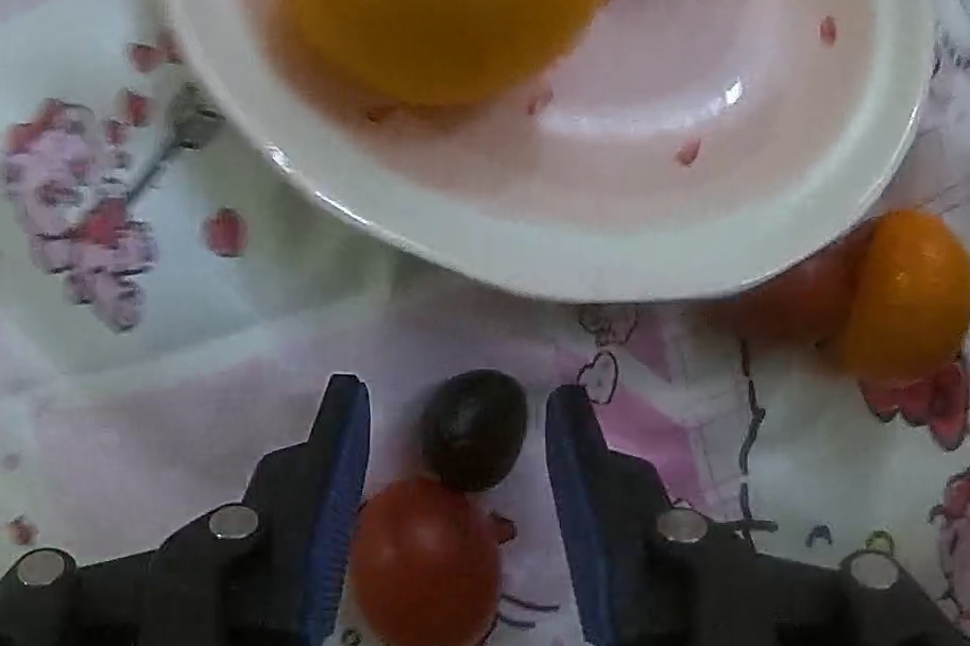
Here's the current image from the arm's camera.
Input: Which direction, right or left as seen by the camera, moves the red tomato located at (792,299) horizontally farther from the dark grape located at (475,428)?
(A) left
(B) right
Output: B
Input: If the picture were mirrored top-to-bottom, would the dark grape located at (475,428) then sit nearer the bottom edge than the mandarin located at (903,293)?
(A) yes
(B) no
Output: B
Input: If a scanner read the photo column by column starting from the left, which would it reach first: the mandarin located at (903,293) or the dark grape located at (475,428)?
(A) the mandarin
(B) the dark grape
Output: B
